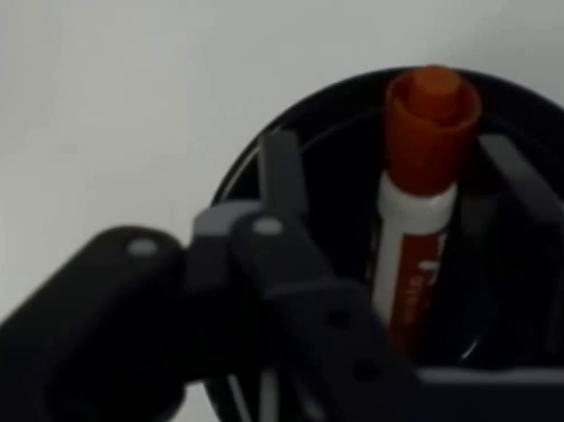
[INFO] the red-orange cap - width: 1.8 cm
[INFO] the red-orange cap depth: 16.6 cm
